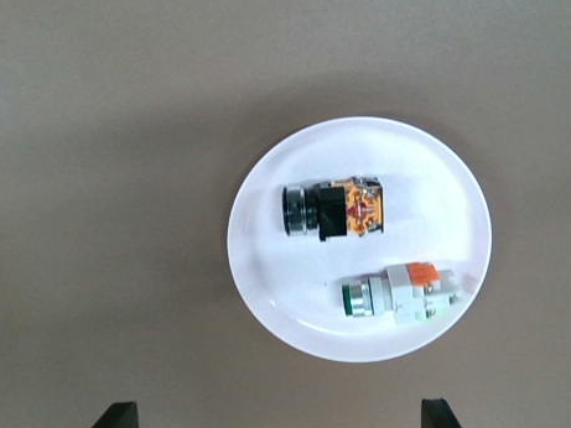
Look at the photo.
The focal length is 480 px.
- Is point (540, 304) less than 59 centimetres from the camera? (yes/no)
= Yes
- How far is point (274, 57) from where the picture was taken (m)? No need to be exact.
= 0.32
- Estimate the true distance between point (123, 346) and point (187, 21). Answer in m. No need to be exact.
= 0.26
